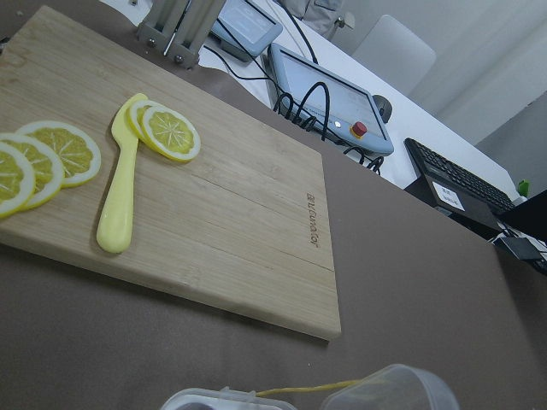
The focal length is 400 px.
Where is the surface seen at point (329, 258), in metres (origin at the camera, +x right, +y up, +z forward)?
(0.055, -0.050, 0.392)

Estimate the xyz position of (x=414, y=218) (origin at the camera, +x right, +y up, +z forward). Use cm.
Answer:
(20.5, -1.6, 57.8)

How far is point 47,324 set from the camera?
0.766 ft

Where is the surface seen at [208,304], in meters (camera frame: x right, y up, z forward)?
(-0.049, -0.073, 0.298)

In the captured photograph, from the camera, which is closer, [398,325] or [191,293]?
[191,293]

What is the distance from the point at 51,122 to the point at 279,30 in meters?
0.70

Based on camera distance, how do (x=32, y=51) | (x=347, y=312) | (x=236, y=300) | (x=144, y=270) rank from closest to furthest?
(x=144, y=270) < (x=236, y=300) < (x=32, y=51) < (x=347, y=312)

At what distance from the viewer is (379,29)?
1.70 metres

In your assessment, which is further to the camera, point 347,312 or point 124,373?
point 347,312

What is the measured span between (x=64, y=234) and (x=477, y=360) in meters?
0.46

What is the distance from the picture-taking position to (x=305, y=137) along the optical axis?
529 mm

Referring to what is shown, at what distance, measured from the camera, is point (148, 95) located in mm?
372

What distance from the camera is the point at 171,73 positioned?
0.43 m

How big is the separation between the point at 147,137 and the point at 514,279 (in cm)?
63.1

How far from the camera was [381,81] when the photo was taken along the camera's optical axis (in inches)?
47.09

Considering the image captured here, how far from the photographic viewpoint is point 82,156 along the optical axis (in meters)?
0.29

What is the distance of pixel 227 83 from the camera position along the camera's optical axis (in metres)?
0.48

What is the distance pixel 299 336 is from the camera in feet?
1.10

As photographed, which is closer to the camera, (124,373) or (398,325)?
(124,373)

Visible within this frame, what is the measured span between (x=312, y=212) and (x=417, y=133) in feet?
2.63

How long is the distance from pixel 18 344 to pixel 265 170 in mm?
260

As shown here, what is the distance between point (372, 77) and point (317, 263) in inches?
36.85

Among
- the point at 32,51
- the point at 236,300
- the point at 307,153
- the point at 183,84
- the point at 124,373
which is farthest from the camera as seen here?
the point at 307,153
